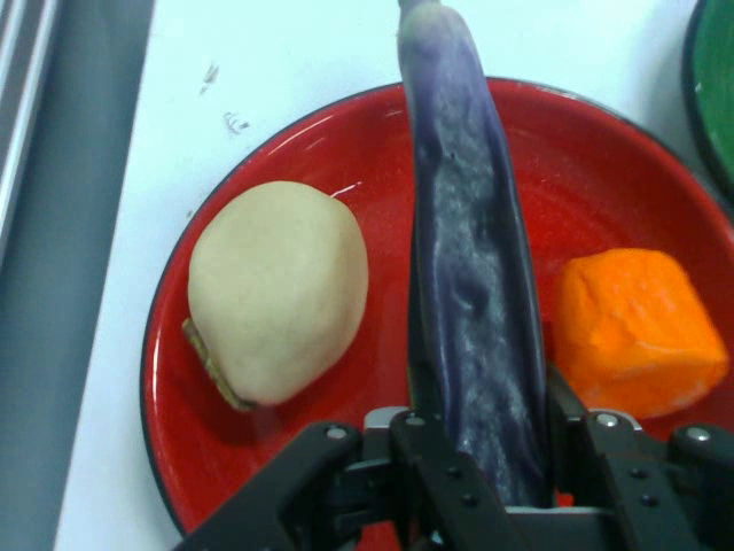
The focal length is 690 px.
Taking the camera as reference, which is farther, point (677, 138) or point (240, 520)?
point (677, 138)

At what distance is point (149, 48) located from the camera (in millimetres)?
402

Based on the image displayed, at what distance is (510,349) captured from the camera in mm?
168

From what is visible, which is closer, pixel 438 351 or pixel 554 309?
pixel 438 351

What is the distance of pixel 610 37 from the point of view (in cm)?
34.9

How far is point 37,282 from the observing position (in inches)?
15.16

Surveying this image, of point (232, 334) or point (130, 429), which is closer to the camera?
point (232, 334)

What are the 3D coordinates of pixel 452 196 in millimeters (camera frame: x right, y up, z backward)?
(22, 21, -182)

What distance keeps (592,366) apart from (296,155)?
162mm

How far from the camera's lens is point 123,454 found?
1.023 ft

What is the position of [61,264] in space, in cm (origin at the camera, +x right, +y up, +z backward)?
(-16.8, 0.6, -38.5)

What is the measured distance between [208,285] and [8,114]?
0.732 ft

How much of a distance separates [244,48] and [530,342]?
284 millimetres

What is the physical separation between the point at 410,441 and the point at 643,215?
206 mm

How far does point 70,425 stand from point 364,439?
25.6 centimetres

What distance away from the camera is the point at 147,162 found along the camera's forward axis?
37.0cm

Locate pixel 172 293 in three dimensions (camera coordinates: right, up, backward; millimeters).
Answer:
(-81, -8, -289)

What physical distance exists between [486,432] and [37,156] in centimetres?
35.3

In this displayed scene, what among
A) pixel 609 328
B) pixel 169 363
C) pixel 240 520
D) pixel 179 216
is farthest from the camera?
pixel 179 216

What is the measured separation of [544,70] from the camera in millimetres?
349

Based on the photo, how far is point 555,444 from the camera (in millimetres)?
154

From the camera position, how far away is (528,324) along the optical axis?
17.0 cm

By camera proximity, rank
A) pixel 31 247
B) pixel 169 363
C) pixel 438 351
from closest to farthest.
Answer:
pixel 438 351 < pixel 169 363 < pixel 31 247
